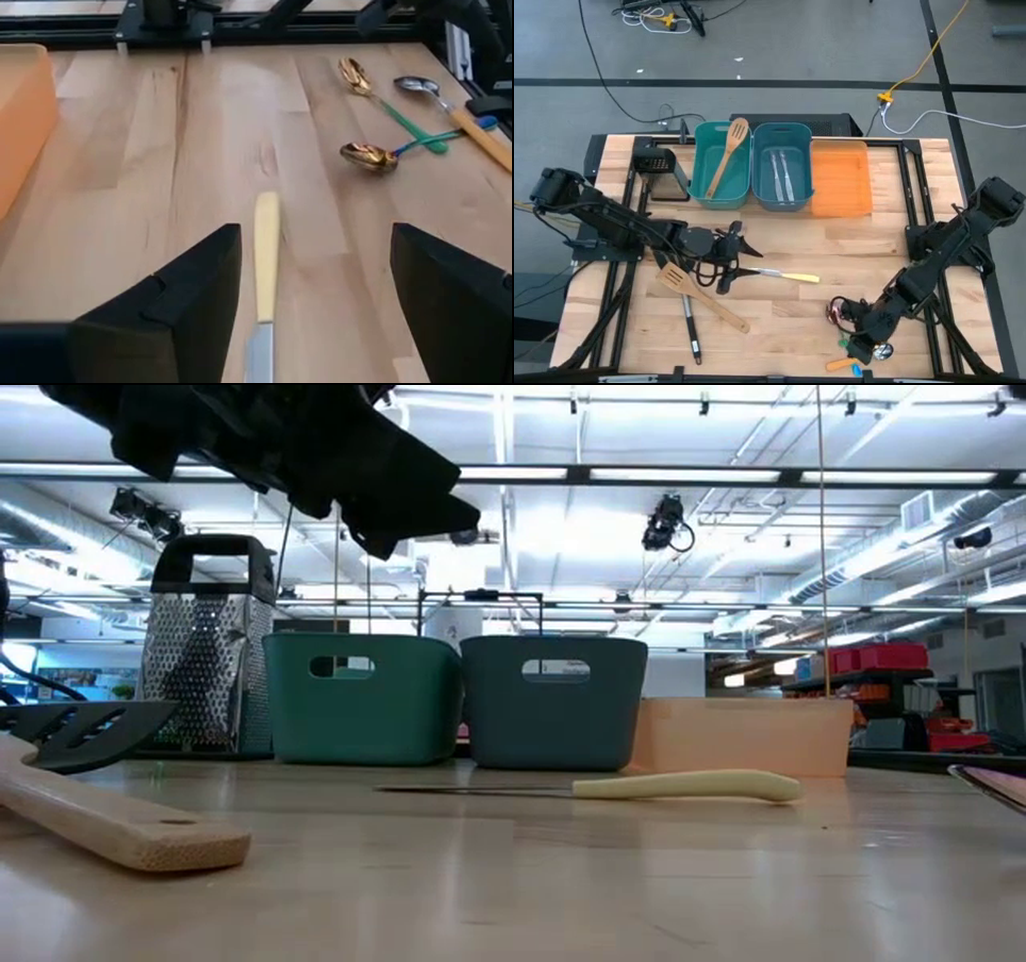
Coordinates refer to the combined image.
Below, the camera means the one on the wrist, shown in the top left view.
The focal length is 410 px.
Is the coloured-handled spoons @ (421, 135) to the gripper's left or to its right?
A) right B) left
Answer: A
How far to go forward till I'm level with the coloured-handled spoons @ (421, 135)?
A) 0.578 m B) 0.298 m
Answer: B
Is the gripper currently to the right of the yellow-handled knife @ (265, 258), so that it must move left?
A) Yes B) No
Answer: A
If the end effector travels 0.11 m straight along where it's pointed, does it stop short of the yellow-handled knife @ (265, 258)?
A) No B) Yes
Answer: B
